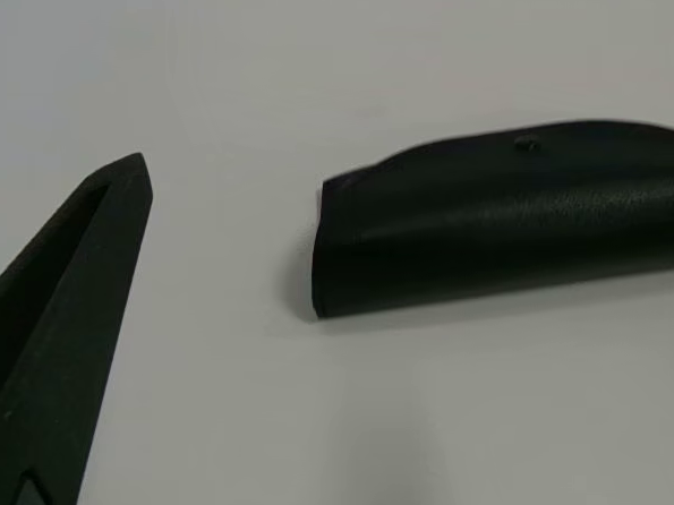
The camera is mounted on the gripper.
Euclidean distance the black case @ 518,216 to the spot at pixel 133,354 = 6in.
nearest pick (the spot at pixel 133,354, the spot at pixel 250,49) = The spot at pixel 133,354.
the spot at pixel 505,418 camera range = 9in.
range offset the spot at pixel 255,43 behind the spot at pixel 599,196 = 6in.
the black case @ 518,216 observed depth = 10in.
